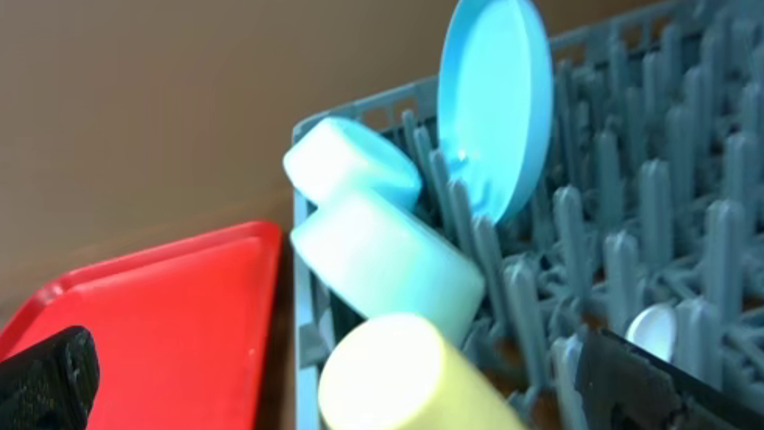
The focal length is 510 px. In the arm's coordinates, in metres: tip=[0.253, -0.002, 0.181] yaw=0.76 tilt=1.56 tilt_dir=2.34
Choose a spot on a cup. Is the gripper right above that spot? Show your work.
Cup: at (413, 387)
Spot straight below the gripper: below the image
Offset right in the image ≈ 0.003 m
Offset up in the image ≈ 0.062 m
Image right, in the arm's axes = (cos(yaw), sin(yaw)) = (cos(0.76), sin(0.76)) = (0.725, 0.689)
Image up, in the arm's axes = (-sin(yaw), cos(yaw)) = (-0.689, 0.725)
Move = offset right × image right + offset up × image up = 0.003 × (0.725, 0.689) + 0.062 × (-0.689, 0.725) = (-0.041, 0.047) m
Target = tip + move = (0.253, -0.002) + (-0.041, 0.047) = (0.212, 0.045) m
Distance to move = √((-0.041)² + 0.047²) = 0.062 m
Lined up (within 0.02 m)? 0.062 ≥ 0.02, so no
